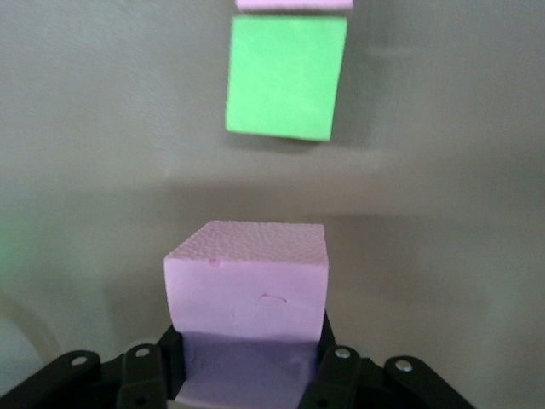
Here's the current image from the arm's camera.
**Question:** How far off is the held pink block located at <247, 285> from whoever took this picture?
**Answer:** 0.109 m

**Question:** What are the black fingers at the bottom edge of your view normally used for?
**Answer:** Gripping and holding objects

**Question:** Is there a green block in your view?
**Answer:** Yes, there is a bright green block in view.

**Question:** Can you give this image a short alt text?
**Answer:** Black gripper fingers around a pink block, with other colored blocks on a grey surface ahead.

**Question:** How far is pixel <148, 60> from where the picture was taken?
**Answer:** 0.240 m

